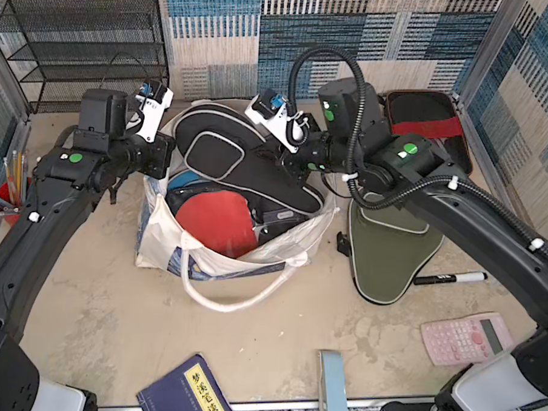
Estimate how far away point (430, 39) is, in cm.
113.8
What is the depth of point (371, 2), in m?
1.049
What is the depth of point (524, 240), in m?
0.459
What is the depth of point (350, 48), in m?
1.155
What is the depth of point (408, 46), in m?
1.151
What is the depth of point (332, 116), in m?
0.576
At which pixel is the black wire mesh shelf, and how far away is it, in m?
(96, 36), 1.117 m
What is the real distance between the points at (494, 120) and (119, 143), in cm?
95.4
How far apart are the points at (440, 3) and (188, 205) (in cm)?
73.5
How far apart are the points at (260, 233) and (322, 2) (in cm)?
54.3
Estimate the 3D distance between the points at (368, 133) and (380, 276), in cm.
45.6
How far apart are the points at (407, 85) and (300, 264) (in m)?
0.745
